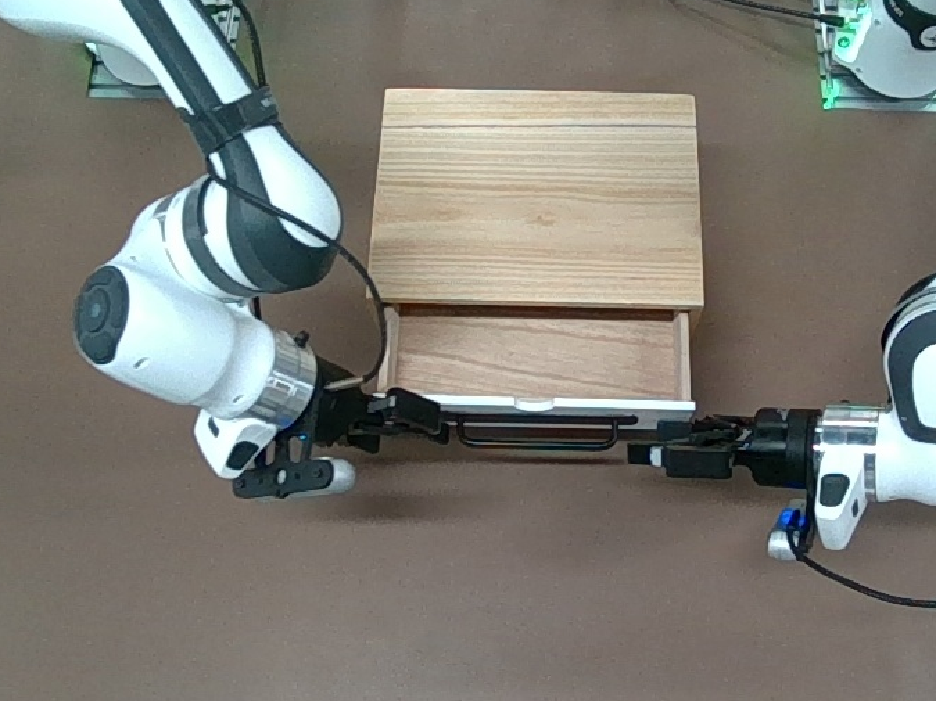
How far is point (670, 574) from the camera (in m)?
1.05
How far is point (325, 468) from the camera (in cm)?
74.4
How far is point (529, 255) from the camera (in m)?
0.94
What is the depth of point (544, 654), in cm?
102.2
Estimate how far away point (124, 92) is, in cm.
126.2
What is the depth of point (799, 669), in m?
1.01
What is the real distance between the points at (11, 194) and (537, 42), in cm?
74.8
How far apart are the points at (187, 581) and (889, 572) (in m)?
0.81
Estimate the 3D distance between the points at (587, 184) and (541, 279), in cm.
12.2
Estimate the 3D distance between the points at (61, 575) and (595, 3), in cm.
103.9
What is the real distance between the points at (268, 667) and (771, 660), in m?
0.57
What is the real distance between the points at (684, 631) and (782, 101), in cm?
73.8
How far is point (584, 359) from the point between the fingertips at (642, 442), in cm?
13.8
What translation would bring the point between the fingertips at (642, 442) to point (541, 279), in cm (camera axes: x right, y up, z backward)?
-10.0, 16.8, -3.0
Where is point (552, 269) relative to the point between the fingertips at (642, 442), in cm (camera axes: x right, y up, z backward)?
-8.9, 17.8, -3.2
